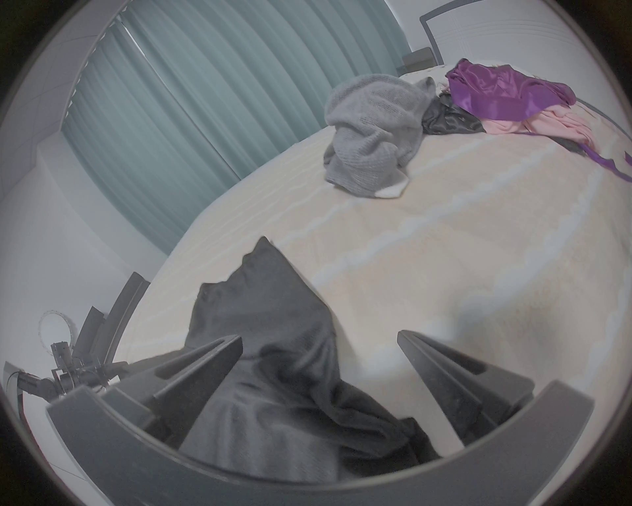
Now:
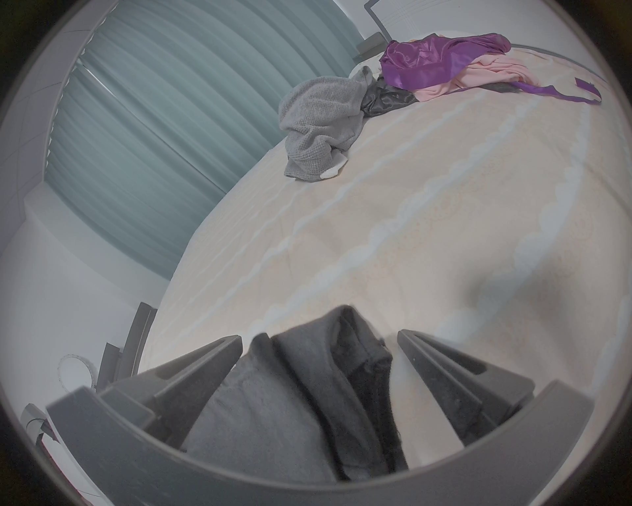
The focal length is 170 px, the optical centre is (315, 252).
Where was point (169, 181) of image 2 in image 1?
[185, 156]
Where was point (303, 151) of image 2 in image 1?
[364, 156]
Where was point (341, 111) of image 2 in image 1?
[404, 120]
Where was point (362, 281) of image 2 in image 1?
hidden
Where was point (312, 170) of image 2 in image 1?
[368, 184]
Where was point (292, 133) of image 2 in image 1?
[346, 130]
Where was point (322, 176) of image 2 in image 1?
[377, 194]
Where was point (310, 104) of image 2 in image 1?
[372, 102]
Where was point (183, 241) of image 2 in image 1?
[188, 219]
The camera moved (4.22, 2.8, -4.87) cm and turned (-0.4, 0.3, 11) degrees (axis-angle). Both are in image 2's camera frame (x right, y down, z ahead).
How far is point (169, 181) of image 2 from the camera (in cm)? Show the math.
Match in image 1: (185, 156)
Lens distortion: too large to triangulate
Depth by eye ≈ 115.6 cm
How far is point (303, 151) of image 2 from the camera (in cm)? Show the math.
Match in image 1: (364, 156)
Lens distortion: too large to triangulate
Depth by eye ≈ 19.6 cm
